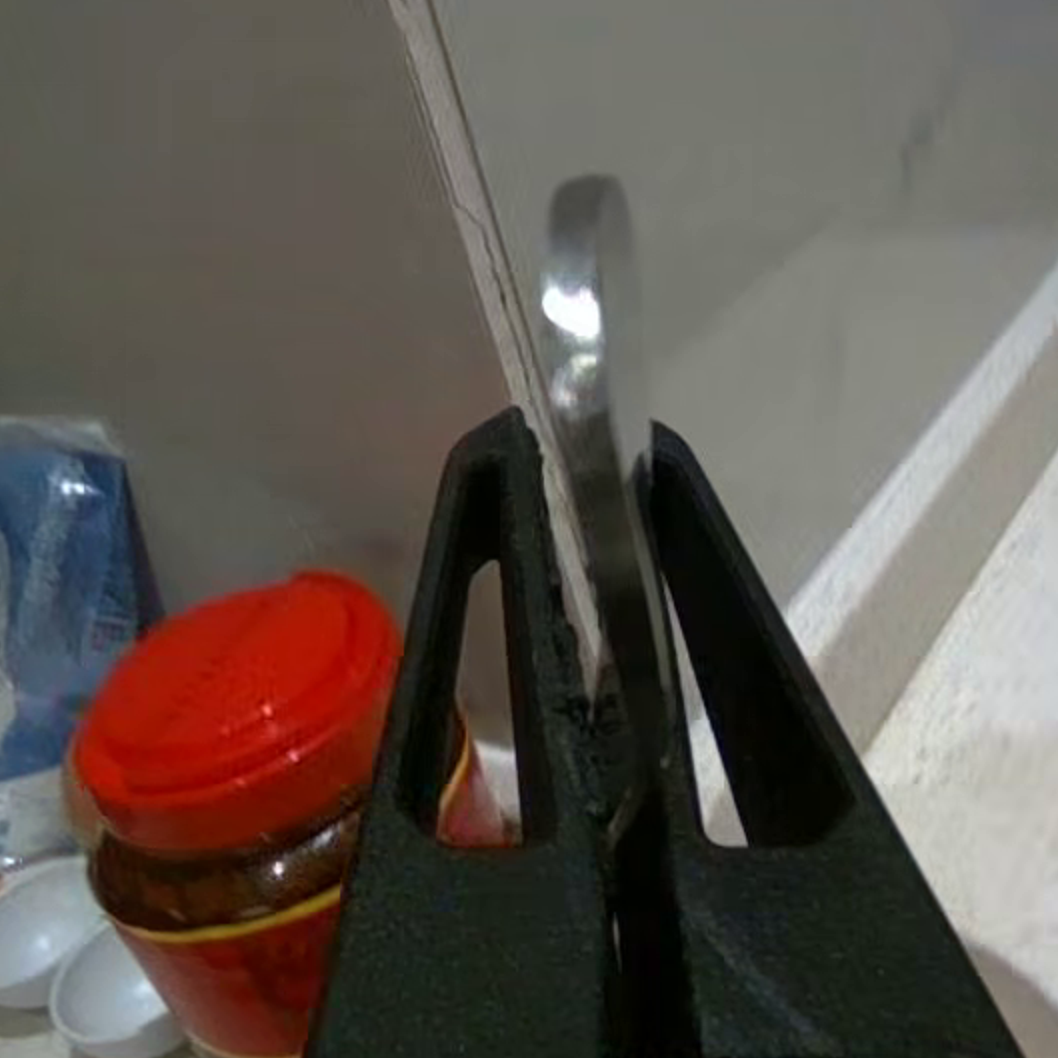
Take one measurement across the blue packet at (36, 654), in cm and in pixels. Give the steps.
True span: about 14.3 cm
Edge pixels: (12, 873), (63, 420)
Span in pixels = sqrt((63 - 12)^2 + (873 - 420)^2) = 456 px
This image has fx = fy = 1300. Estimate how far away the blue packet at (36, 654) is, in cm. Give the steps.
Depth = focal length * true span / span in pixels = 1300 * 14.3 / 456 = 40.8 cm
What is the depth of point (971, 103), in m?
0.43
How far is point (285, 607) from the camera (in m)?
0.29
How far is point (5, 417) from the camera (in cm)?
42.7
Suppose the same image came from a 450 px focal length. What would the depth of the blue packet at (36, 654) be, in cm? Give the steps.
Depth = focal length * true span / span in pixels = 450 * 14.3 / 456 = 14.1 cm
